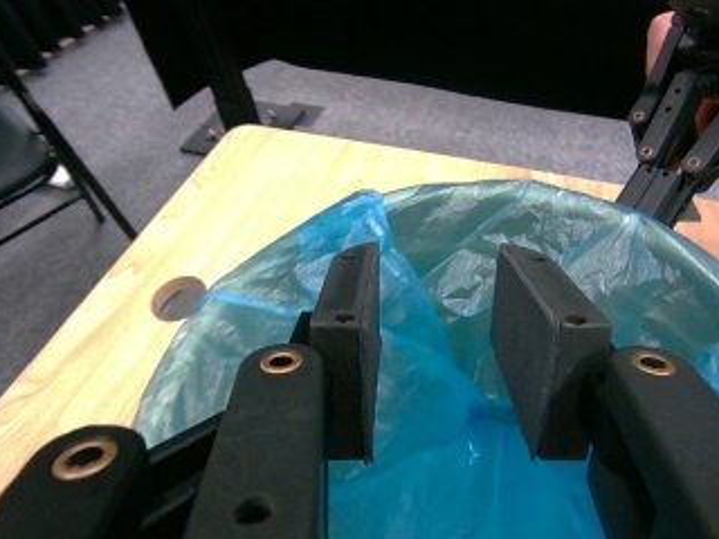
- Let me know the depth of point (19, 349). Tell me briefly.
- In this image, the depth of point (19, 349) is roughly 1183 millimeters.
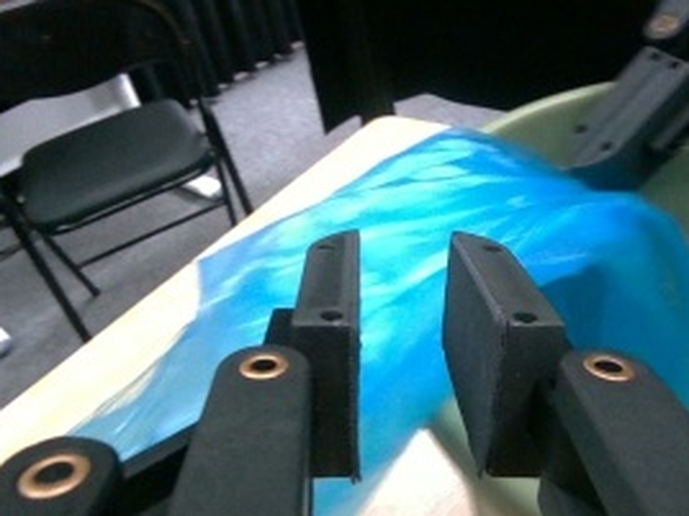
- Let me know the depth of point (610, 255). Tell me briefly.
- In this image, the depth of point (610, 255) is roughly 133 millimeters.
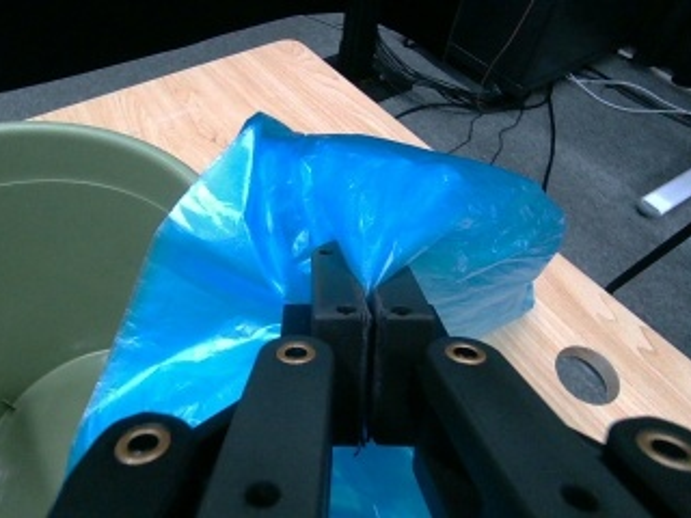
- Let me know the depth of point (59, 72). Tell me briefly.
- In this image, the depth of point (59, 72) is roughly 1220 millimeters.
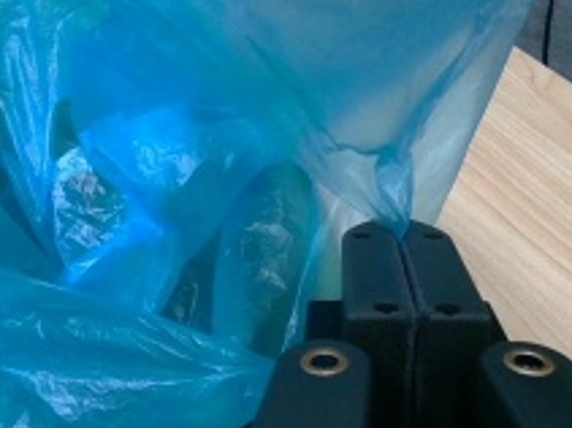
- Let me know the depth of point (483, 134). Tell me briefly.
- In this image, the depth of point (483, 134) is roughly 401 millimeters.
